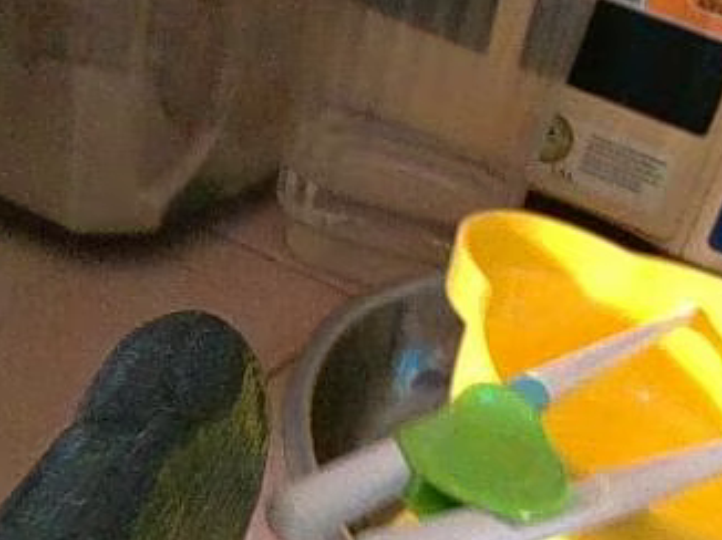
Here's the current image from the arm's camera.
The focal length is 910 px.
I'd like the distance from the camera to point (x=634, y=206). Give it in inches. I'd estimate 12.7 in.
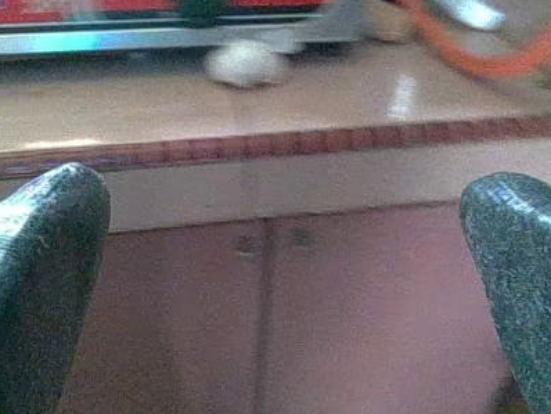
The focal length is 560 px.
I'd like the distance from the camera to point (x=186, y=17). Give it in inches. I'd estimate 16.5 in.
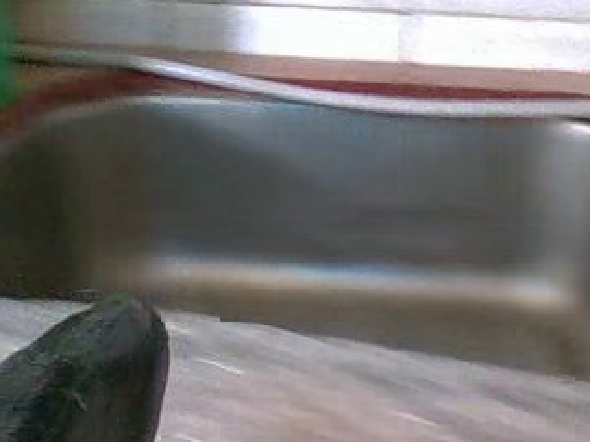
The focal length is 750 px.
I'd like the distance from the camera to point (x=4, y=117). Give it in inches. I'd estimate 18.2 in.
